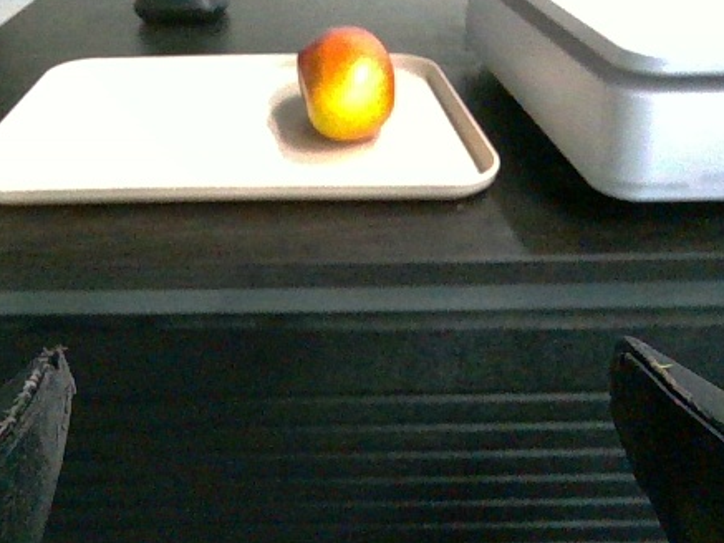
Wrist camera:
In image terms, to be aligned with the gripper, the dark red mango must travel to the left.
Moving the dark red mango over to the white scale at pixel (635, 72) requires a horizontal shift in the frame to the right.
